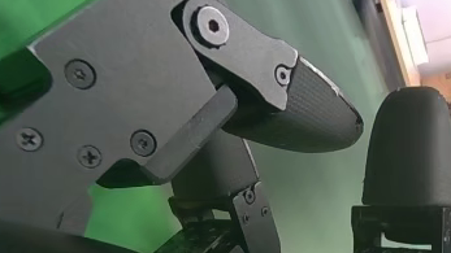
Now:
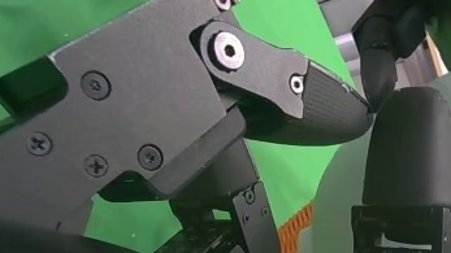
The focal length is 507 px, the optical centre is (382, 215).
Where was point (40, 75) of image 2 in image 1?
on the gripper
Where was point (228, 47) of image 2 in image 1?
moved
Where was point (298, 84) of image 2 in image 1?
moved
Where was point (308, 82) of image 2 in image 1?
moved
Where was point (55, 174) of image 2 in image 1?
on the gripper
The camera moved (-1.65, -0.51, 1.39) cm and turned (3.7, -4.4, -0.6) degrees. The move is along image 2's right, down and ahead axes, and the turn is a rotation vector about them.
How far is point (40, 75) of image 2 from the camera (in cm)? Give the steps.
Same point in image 1: it moves with the camera, so can't triangulate
Depth by eye: about 8.4 cm
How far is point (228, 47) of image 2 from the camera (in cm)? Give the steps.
Same point in image 1: it moved, so can't triangulate
Depth by eye: about 11.2 cm
